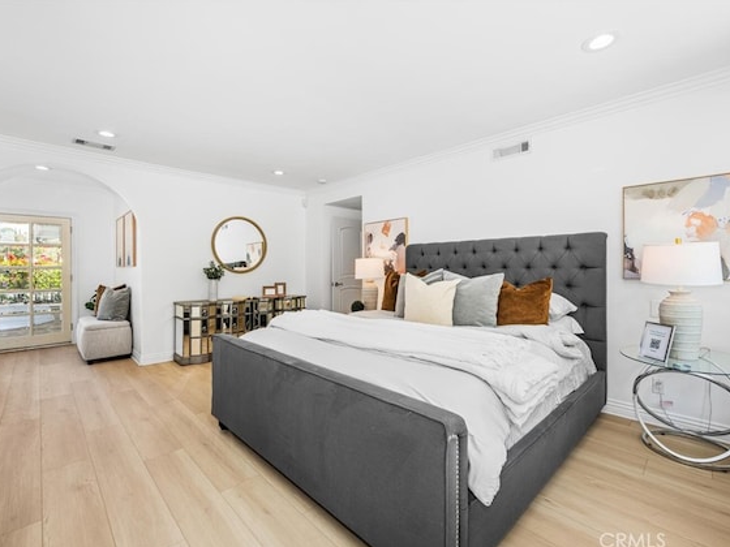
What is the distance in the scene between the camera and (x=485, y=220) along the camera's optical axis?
3.44 m

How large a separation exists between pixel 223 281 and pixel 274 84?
3109 mm

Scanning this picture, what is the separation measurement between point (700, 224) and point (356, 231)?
4305mm

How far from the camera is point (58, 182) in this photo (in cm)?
505

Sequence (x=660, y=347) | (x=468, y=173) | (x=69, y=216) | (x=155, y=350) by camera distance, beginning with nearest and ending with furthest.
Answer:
(x=660, y=347) → (x=468, y=173) → (x=155, y=350) → (x=69, y=216)

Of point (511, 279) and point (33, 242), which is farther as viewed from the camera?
point (33, 242)

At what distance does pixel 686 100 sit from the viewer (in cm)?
242

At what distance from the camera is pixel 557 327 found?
2.51 metres

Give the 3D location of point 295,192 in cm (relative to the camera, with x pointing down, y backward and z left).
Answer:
(-127, -553, 110)

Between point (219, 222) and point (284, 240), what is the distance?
1023 mm

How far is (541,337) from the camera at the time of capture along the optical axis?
7.12 feet

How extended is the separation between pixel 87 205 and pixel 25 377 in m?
2.82

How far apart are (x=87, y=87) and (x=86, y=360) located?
3.16 metres

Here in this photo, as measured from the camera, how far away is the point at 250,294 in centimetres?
509

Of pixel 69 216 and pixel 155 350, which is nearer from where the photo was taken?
pixel 155 350

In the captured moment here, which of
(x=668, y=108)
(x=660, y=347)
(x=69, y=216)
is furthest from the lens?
(x=69, y=216)

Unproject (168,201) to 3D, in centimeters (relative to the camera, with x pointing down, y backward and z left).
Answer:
(-89, -430, 241)

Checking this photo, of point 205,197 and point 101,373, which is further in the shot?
point 205,197

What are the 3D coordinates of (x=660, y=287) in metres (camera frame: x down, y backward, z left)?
(0.10, -2.54, -2.07)

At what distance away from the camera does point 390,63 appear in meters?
2.14

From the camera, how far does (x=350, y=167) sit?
14.2 feet

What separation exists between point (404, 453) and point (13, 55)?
116 inches

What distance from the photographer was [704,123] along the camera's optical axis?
7.75 feet
